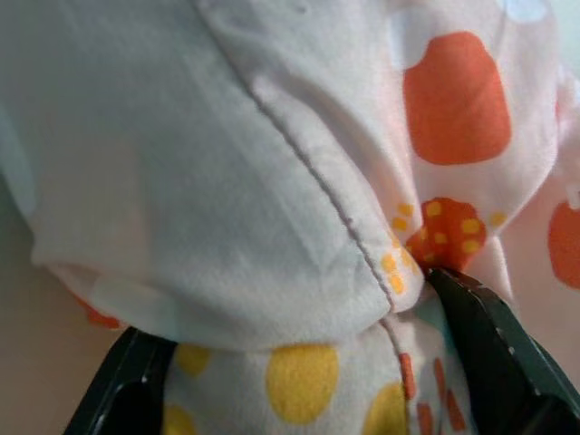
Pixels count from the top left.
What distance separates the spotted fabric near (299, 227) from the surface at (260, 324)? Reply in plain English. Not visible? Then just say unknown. Looks like 0.7 inches.
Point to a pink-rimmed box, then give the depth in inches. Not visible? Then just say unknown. unknown
